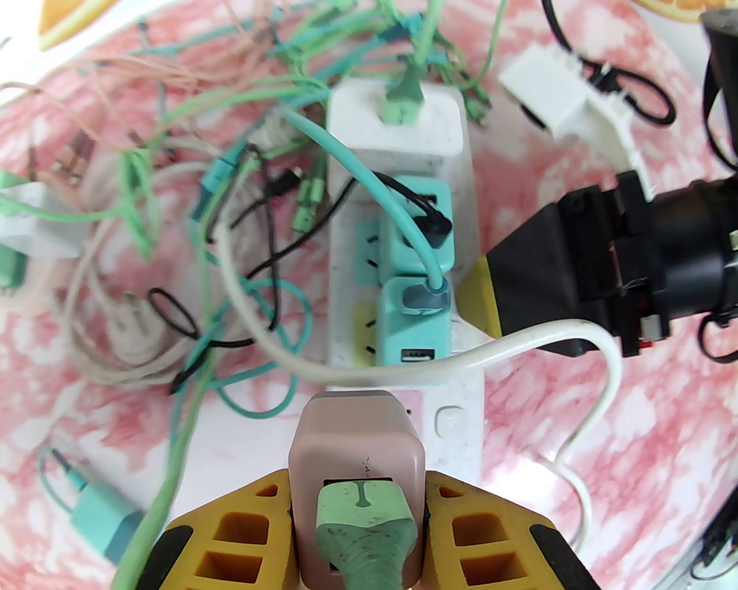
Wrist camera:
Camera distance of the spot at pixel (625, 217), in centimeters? 11 centimeters
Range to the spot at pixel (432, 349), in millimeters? 138 millimeters
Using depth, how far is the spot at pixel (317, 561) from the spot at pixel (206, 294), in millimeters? 169 millimeters
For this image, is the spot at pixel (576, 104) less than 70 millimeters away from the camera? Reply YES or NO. NO
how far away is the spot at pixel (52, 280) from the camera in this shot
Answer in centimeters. 19 centimeters
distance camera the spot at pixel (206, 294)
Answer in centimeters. 21 centimeters
